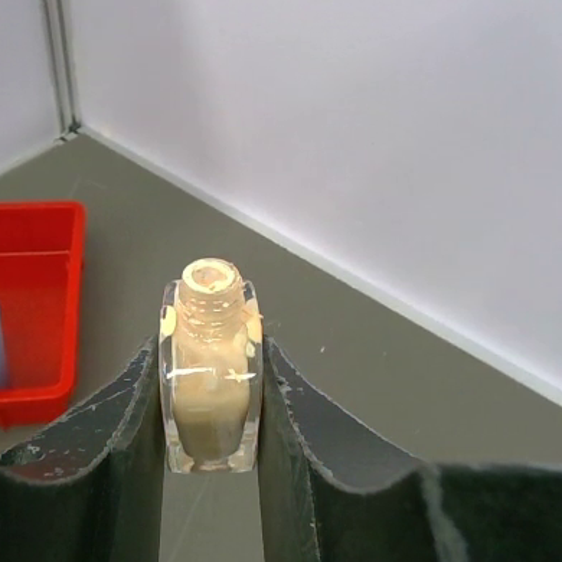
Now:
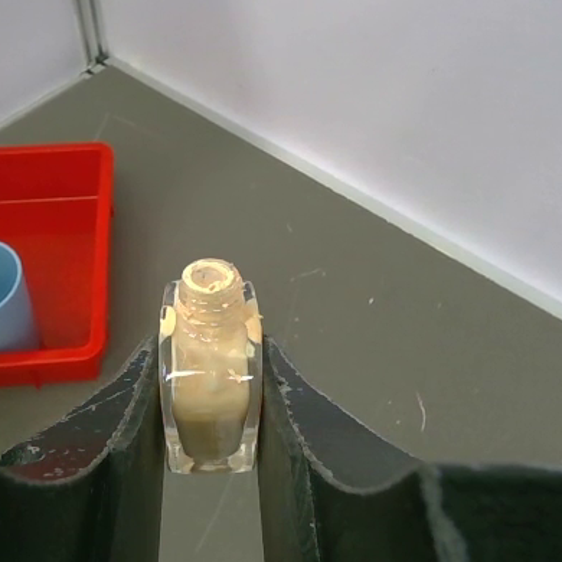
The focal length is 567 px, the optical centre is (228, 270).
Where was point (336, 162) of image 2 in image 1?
[291, 224]
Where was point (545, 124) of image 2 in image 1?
[470, 192]
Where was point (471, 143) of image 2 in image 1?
[409, 208]
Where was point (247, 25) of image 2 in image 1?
[211, 101]
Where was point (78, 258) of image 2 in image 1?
[48, 308]
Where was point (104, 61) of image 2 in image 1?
[77, 129]
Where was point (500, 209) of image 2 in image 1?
[437, 267]
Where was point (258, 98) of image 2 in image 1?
[220, 166]
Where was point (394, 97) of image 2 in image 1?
[341, 167]
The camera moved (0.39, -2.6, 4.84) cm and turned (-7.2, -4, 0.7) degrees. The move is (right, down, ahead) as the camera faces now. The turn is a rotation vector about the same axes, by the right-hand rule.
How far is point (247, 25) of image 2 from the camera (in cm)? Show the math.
Same point in image 1: (211, 101)
Lens distortion: small
Corrected for the turn = (211, 101) rotated by (7.2, 4, -0.7) degrees = (248, 20)
Disparity in y = 20 - 25 = -5 px, too small to triangulate
Depth ≈ 72.0 cm
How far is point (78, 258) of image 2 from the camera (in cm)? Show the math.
Same point in image 1: (48, 308)
Lens distortion: small
Corrected for the turn = (48, 308) rotated by (7.2, 4, -0.7) degrees = (91, 238)
Disparity in y = 238 - 258 = -20 px
Pixels from centre = 238 - 270 = -32 px
Depth = (focal length · move down - pixels from centre · move ahead) / disparity = (567 · (-2.6) - (-32) · 4.84) / (-20) = (-1474.2 - (-154.88)) / (-20) = -1319.32 / (-20) = 66.0 cm
